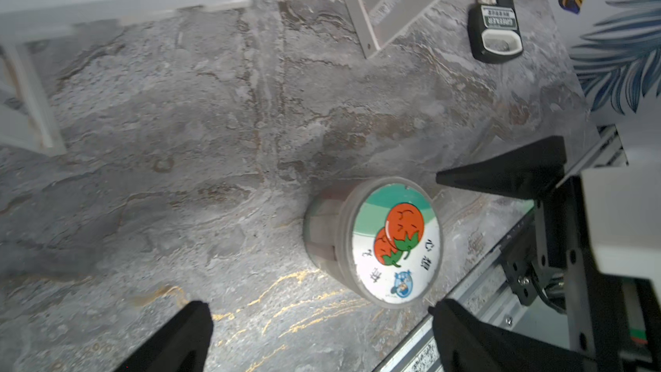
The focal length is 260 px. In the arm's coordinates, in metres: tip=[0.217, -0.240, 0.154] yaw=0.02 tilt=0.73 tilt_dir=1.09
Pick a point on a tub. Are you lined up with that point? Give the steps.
Tub: at (392, 240)
Going straight down, the gripper lands at: (258, 255)
Gap right in the picture ≈ 0.075 m
Gap up in the picture ≈ 0.016 m
Picture right, in the arm's axes = (cos(yaw), sin(yaw)) = (cos(0.02), sin(0.02)) = (1.000, 0.020)
Picture up, in the arm's axes = (-sin(yaw), cos(yaw)) = (-0.020, 1.000)
Move = gap right · picture right + gap up · picture up = 0.075 · (1.000, 0.020) + 0.016 · (-0.020, 1.000) = (0.075, 0.018) m
Goal = tip + move = (0.217, -0.240) + (0.075, 0.018) = (0.292, -0.222) m
Distance to move = √(0.075² + 0.018²) = 0.077 m
Lined up (within 0.02 m)? 0.077 ≥ 0.02, so no
